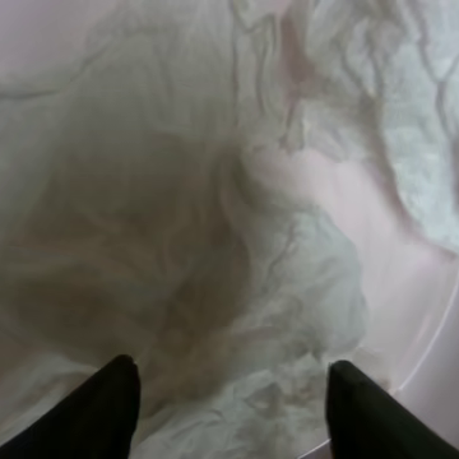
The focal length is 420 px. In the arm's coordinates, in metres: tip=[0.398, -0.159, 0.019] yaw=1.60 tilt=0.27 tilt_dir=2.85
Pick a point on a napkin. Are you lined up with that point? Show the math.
Napkin: pixel (144, 230)
Going straight down, the gripper lands at: (225, 344)
Offset right in the picture ≈ -0.020 m
Offset up in the picture ≈ 0.032 m
Picture right, in the arm's axes = (cos(yaw), sin(yaw)) = (cos(1.60), sin(1.60)) = (-0.029, 1.000)
Picture up, in the arm's axes = (-sin(yaw), cos(yaw)) = (-1.000, -0.029)
Move = offset right × picture right + offset up × picture up = -0.020 × (-0.029, 1.000) + 0.032 × (-1.000, -0.029) = (-0.031, -0.021) m
New position = tip + move = (0.398, -0.159) + (-0.031, -0.021) = (0.367, -0.180) m
Distance to move = √((-0.031)² + (-0.021)²) = 0.037 m
Lined up (within 0.02 m)? 0.037 ≥ 0.02, so no
